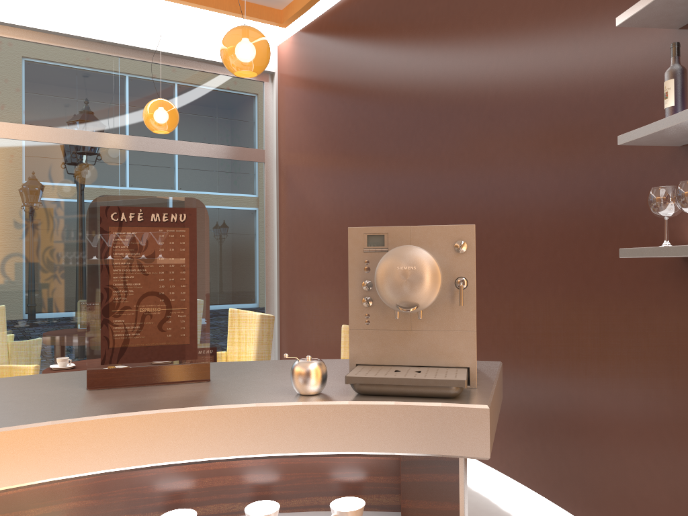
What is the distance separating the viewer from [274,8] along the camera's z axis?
20.1 feet

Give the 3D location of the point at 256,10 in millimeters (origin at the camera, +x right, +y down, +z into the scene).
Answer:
(-885, -2500, 6015)

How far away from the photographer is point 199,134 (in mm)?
6224

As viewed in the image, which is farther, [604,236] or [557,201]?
[557,201]

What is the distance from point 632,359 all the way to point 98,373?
2.18 meters

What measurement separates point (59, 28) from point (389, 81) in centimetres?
310

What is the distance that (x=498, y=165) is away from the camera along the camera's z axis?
11.8 ft

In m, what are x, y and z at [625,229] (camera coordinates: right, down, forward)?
(1.22, -0.12, 2.58)

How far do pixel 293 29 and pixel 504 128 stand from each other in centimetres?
363

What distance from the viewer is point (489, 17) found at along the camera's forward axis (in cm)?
367

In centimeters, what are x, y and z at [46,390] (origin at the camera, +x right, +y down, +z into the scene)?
(-63, 28, 125)

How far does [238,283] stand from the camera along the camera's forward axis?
253 inches

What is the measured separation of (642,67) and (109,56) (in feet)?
16.2

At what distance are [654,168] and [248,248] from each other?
4.70 metres

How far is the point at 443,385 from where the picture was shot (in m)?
1.12

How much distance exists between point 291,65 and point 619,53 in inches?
169

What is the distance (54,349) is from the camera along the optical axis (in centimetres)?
546

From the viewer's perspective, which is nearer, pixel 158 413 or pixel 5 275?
pixel 158 413

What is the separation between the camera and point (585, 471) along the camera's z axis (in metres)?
2.87

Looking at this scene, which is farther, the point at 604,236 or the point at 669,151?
the point at 604,236

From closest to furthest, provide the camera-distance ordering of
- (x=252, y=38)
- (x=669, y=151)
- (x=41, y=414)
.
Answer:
1. (x=41, y=414)
2. (x=669, y=151)
3. (x=252, y=38)

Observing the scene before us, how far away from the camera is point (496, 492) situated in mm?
3526

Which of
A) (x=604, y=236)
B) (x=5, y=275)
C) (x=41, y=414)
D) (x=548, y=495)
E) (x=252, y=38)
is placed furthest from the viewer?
(x=5, y=275)
